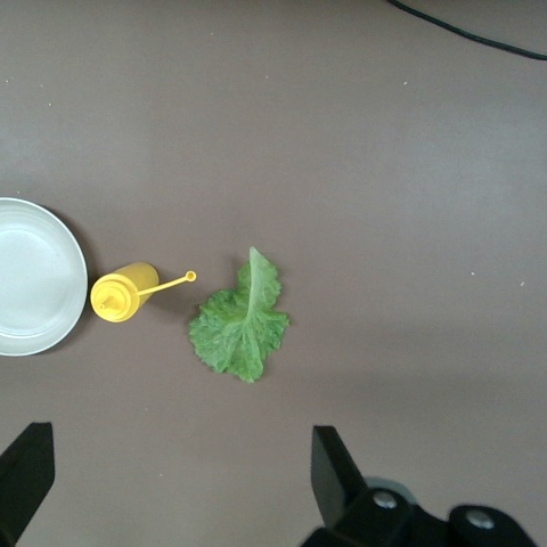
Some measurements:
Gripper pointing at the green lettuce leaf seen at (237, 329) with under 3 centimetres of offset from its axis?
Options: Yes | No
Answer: No
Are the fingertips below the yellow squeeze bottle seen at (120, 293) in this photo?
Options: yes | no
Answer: yes
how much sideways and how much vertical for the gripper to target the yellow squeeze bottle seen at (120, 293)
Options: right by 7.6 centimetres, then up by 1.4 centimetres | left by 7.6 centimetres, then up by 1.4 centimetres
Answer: left by 7.6 centimetres, then up by 1.4 centimetres
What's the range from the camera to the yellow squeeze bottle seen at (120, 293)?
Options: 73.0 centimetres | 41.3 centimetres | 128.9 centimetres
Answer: 41.3 centimetres
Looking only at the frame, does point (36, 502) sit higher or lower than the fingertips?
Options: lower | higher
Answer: lower
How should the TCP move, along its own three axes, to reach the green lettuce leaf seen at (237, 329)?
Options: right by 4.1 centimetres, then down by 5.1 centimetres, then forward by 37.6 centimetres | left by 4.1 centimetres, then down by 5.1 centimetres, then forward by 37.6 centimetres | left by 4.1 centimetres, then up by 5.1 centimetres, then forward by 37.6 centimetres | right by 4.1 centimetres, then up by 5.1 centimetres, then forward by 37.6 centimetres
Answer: right by 4.1 centimetres, then down by 5.1 centimetres, then forward by 37.6 centimetres
